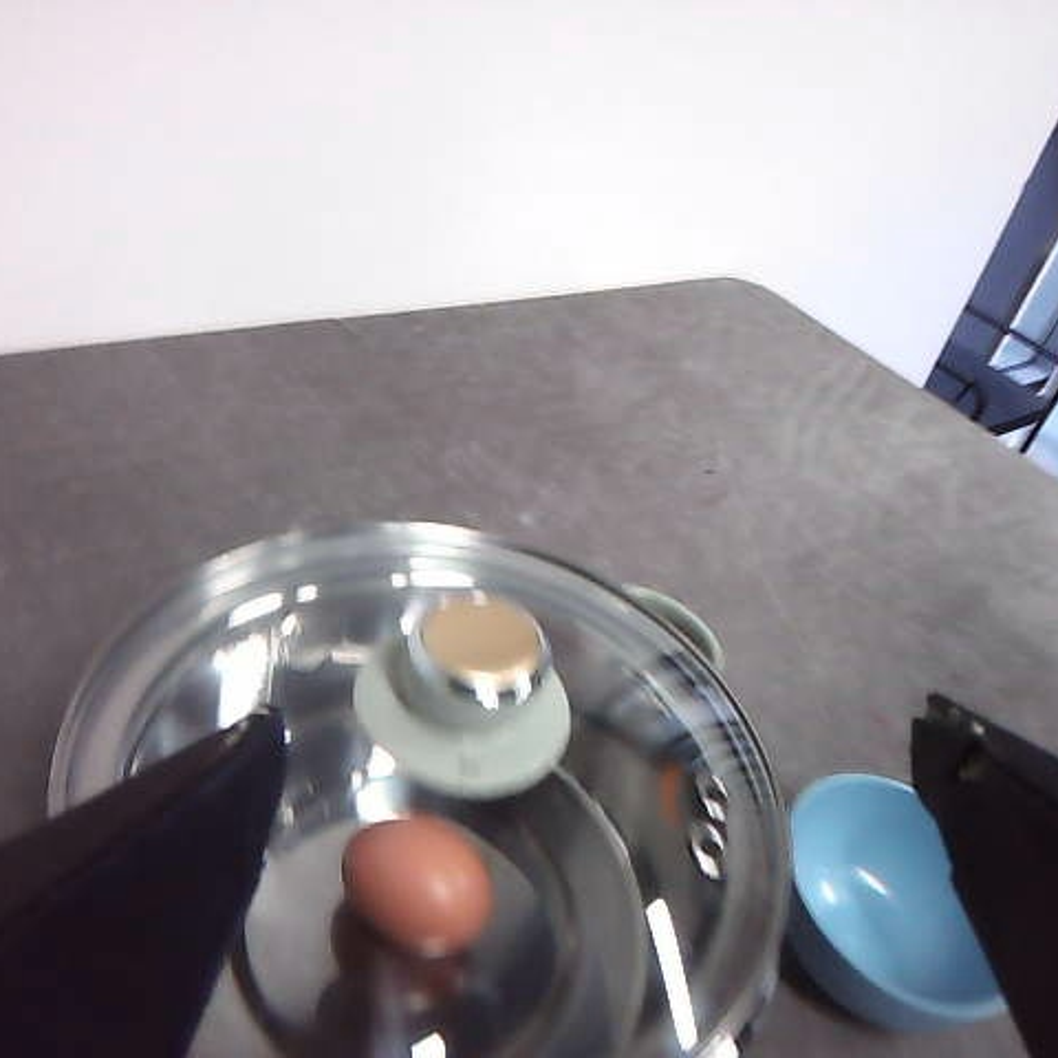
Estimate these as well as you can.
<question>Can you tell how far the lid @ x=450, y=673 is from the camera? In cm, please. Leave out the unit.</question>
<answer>30.1</answer>
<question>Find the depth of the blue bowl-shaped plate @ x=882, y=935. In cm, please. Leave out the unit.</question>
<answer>48.3</answer>
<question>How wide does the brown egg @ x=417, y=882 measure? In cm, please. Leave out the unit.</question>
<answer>5.7</answer>
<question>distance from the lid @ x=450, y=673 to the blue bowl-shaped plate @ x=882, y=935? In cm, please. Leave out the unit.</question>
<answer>29.8</answer>
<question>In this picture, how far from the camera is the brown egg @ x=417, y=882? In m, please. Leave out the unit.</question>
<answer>0.363</answer>
